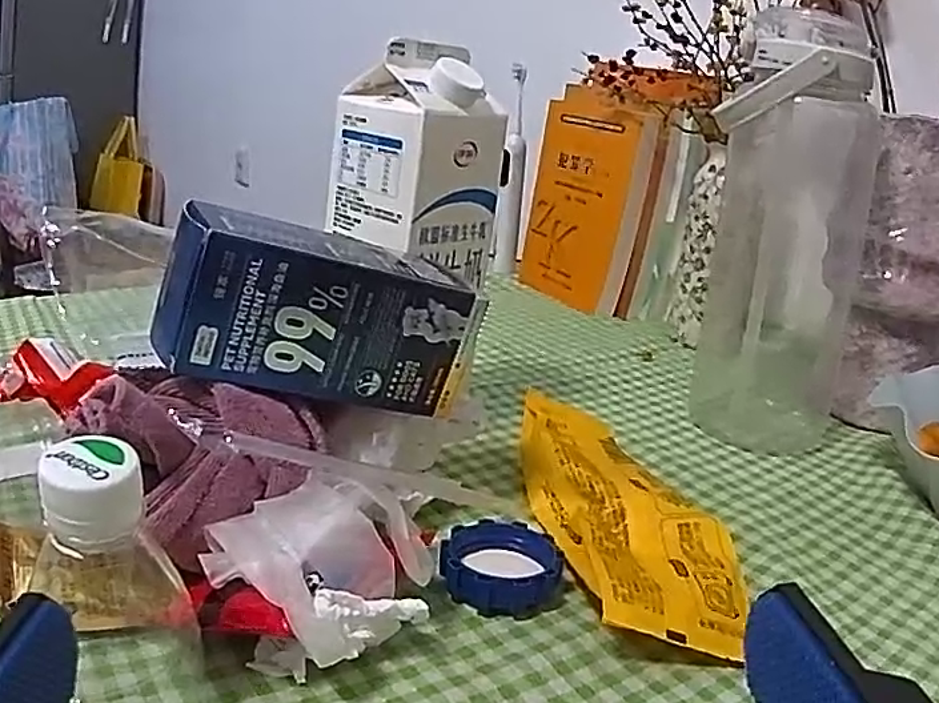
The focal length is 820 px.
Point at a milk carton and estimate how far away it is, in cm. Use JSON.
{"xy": [418, 129], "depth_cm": 41.0}
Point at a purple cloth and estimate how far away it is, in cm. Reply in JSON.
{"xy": [204, 485], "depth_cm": 31.4}
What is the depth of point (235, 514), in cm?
31.5
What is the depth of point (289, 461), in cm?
30.6
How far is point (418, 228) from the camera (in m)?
0.43
